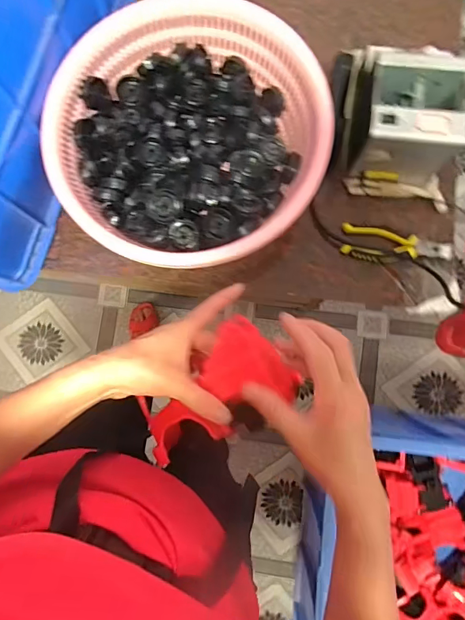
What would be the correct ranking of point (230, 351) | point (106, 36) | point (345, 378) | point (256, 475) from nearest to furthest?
point (345, 378), point (230, 351), point (106, 36), point (256, 475)

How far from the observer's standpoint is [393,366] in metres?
1.291

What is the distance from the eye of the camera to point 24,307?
4.445ft

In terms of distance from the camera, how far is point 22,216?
60.5 cm

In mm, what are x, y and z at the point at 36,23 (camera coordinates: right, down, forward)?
(-244, -356, 500)

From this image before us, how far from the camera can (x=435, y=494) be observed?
0.863m

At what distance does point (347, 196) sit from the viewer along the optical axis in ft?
2.265

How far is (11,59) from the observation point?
47.9 cm

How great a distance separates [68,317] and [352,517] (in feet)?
3.900

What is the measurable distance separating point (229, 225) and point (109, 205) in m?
0.190

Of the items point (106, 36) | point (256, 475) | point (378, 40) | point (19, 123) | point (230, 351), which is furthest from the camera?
point (256, 475)

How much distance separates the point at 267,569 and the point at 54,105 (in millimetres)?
1287

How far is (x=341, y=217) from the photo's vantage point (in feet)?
2.302

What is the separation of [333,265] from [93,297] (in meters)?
0.893

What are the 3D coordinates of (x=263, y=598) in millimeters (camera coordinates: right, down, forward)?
(88, 830, 1277)

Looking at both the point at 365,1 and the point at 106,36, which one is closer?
the point at 106,36

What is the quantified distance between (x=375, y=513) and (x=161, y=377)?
19.9 centimetres

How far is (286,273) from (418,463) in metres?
0.485

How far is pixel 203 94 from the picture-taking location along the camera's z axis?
2.162ft

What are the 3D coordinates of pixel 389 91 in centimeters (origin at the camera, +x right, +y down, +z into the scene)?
(23.0, -32.1, 61.7)

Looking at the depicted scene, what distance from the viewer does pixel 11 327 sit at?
135.2 cm

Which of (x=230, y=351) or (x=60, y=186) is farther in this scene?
(x=60, y=186)

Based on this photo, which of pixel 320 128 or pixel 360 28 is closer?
pixel 320 128
